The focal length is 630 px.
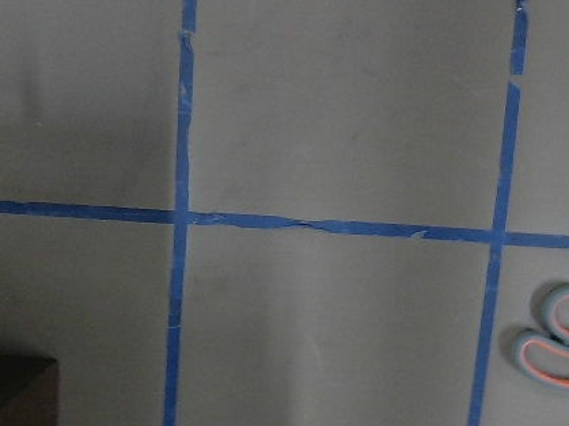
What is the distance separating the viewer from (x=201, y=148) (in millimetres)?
468

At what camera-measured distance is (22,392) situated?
41.1 cm

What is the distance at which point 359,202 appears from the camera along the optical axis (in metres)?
0.473

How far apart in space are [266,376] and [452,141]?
22.6 cm

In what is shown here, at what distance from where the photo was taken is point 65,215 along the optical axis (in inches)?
18.52

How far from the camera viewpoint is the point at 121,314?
47.7 centimetres

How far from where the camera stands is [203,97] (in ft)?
1.525

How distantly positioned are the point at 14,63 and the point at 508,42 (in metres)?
0.357

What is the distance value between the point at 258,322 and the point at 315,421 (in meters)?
0.091

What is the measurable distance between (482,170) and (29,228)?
341 mm

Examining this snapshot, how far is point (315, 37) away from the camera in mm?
463

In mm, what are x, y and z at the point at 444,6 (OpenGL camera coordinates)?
(114, 148, -462)

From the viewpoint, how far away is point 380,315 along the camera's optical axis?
1.575 ft

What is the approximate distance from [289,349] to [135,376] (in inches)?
4.79

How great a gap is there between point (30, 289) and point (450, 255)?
1.045 feet

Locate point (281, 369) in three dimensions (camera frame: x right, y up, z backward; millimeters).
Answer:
(-2, -121, -482)

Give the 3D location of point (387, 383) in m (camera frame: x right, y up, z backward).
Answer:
(0.080, -0.132, -0.485)

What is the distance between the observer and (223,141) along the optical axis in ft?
1.534
